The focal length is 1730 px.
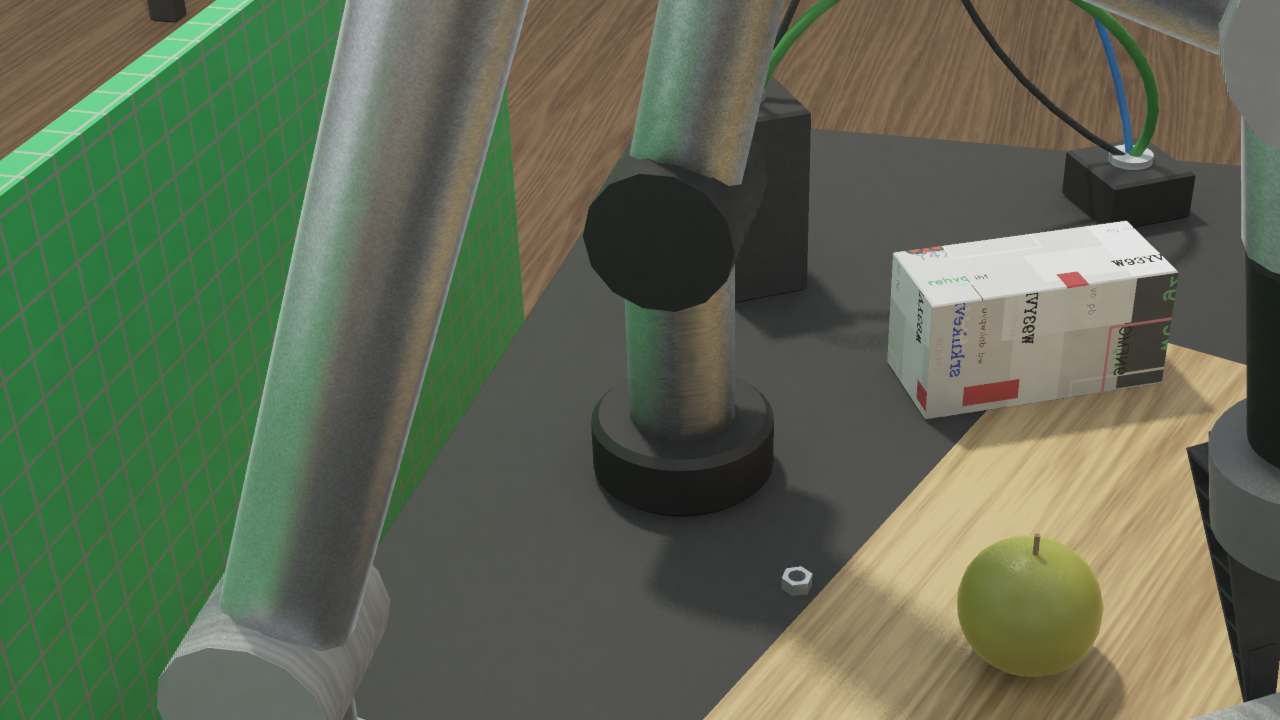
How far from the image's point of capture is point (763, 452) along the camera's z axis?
87.1cm

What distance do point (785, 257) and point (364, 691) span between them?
40.1cm

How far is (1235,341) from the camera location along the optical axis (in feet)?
3.26

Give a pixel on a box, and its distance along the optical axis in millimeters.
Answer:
(1029, 318), 913 millimeters

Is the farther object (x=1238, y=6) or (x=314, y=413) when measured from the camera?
(x=314, y=413)

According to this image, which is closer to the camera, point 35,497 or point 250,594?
point 250,594

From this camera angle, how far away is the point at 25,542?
77.8 centimetres

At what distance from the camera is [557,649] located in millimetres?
787

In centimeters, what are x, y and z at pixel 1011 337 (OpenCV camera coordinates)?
(19.7, -1.2, 91.7)

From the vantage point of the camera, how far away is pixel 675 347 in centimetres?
83.4

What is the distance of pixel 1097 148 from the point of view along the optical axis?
1.14 meters

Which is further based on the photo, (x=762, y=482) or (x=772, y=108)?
(x=772, y=108)

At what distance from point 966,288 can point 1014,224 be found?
229 millimetres

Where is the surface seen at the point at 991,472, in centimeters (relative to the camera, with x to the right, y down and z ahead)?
(18.1, 5.8, 89.1)

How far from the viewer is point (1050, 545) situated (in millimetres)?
749

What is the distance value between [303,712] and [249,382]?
39.6cm

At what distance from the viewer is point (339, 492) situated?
0.56 metres

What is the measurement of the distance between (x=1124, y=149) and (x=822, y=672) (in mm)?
506
